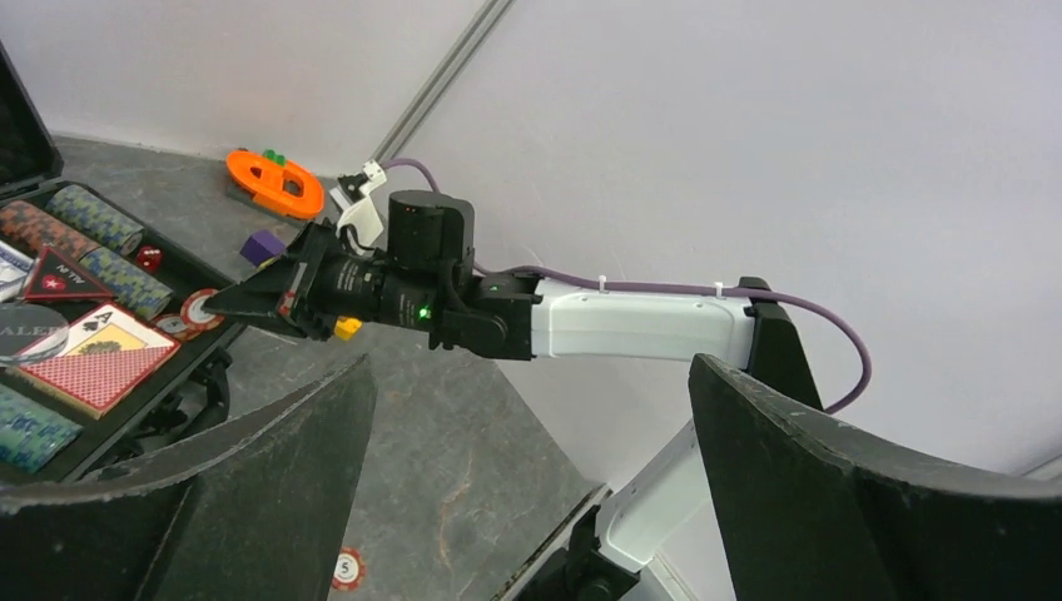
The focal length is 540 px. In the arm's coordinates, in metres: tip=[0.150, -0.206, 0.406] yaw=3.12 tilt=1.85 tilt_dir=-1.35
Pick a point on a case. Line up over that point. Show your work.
Case: pixel (142, 425)
Where the gripper would land: below the image
Error right in the image: about -0.099 m
Error up in the image: about 0.200 m
Image right, in the arm's axes = (cos(yaw), sin(yaw)) = (cos(3.12), sin(3.12)) = (-1.000, 0.022)
Image up, in the arm's axes = (-sin(yaw), cos(yaw)) = (-0.022, -1.000)
Move = error right * image right + error up * image up = -0.099 * (-1.000, 0.022) + 0.200 * (-0.022, -1.000) = (0.095, -0.202) m
Target = tip + move = (0.150, -0.206) + (0.095, -0.202) = (0.245, -0.408) m
Length of the move = sqrt(0.095^2 + (-0.202)^2) = 0.223 m
Already lined up (within 0.02 m)? 0.223 >= 0.02, so no
